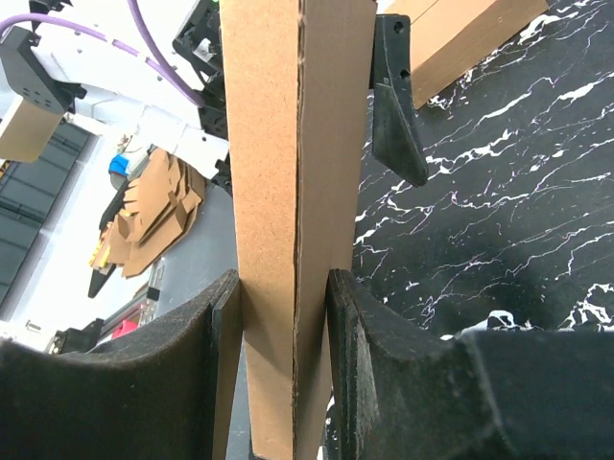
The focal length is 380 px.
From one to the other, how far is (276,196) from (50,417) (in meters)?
0.07

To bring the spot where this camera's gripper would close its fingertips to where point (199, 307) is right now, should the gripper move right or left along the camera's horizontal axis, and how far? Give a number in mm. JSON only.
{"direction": "left", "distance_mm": 21}

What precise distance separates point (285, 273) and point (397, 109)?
18.5 cm

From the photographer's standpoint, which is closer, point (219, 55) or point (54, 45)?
point (219, 55)

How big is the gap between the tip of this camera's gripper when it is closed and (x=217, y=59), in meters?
0.25

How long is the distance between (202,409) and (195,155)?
486mm

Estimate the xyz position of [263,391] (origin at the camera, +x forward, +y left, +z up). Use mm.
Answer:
(143, 17, -60)

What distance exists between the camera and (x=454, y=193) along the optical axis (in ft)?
1.34

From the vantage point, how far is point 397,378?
0.155 ft

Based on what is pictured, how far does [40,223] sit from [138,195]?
60.20 inches

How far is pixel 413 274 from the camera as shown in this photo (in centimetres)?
40.3

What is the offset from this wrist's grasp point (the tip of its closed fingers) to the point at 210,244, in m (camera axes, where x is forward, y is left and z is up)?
(0.656, 0.199, -0.007)

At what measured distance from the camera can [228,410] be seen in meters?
0.10

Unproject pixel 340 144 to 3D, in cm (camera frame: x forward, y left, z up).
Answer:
(13.5, -1.2, 3.2)

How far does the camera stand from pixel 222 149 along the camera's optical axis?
0.52 meters

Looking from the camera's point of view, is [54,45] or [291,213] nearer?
[291,213]

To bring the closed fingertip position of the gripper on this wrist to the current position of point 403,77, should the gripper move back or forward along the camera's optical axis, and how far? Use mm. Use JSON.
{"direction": "forward", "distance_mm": 115}

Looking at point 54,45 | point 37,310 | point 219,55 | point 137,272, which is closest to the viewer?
point 219,55

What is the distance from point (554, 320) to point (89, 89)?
21.10 inches

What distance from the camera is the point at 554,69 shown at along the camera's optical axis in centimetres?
38.7

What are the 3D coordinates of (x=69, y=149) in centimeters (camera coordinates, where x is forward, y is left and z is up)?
(252.3, 160.9, 57.1)

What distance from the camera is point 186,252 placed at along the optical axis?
88.5 centimetres

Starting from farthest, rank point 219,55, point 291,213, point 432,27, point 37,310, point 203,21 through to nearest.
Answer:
point 37,310 → point 432,27 → point 219,55 → point 203,21 → point 291,213

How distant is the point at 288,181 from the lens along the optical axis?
10.0cm

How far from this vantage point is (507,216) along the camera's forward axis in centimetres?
35.4

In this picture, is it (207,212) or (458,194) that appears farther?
(207,212)

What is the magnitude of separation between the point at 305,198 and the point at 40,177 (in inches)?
111.29
